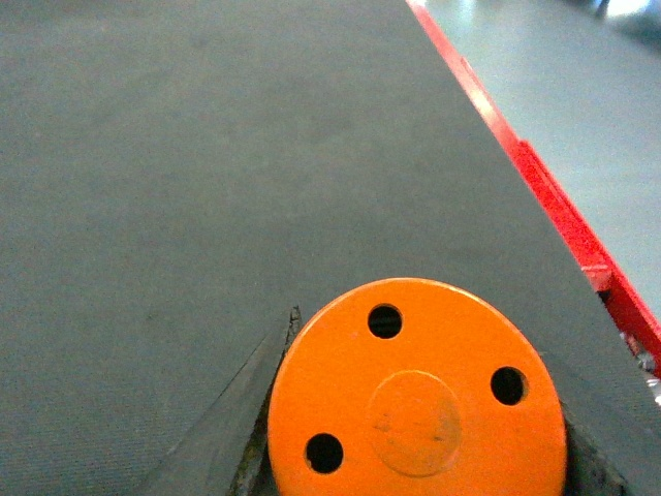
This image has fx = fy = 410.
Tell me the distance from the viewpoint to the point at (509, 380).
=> That's 2.8 inches.
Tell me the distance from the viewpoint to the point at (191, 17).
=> That's 31.2 inches.
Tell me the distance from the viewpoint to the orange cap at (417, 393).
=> That's 2.6 inches.
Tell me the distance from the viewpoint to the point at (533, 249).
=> That's 14.5 inches.
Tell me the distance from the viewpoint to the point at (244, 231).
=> That's 15.1 inches.
